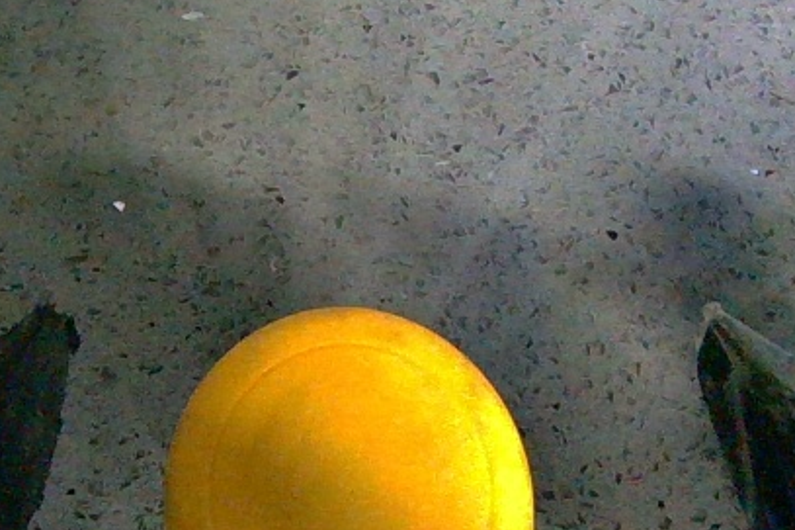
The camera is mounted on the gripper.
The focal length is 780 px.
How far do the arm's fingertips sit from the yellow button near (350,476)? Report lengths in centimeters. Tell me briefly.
The distance from the fingertips to the yellow button near (350,476) is 3 centimeters.
